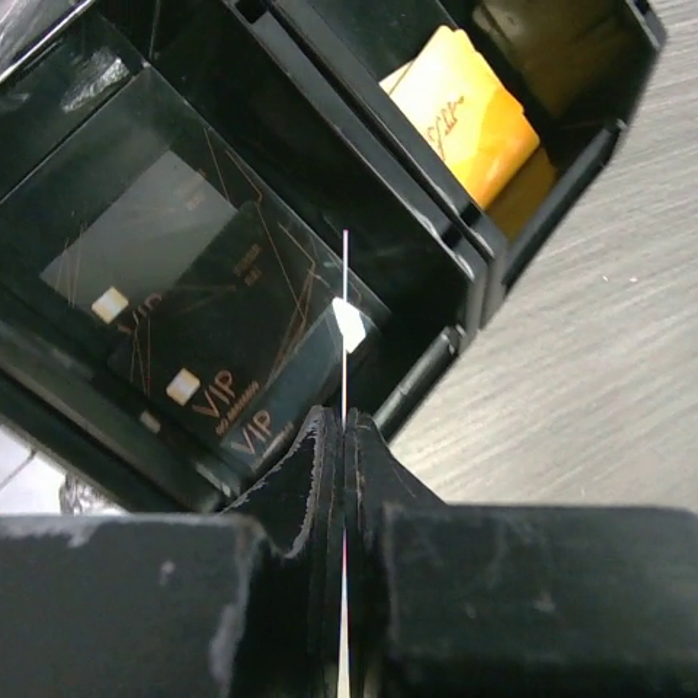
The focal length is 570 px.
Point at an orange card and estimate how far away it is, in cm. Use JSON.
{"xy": [461, 108], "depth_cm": 26.1}
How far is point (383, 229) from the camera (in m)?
0.205
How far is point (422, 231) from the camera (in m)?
0.187
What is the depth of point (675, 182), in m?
0.332
